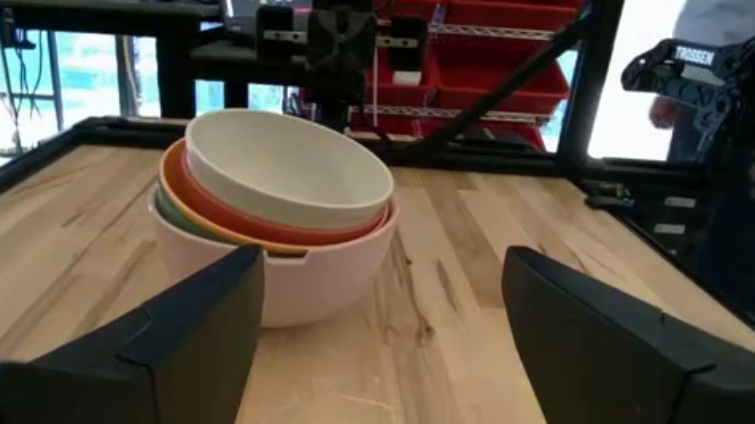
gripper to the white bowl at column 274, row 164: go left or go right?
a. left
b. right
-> a. left
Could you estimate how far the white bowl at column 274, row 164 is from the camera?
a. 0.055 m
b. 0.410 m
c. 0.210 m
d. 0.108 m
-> b. 0.410 m
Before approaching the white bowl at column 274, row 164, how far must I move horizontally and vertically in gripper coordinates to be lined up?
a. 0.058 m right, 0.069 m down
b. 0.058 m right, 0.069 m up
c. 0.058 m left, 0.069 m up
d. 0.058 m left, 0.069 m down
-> d. 0.058 m left, 0.069 m down
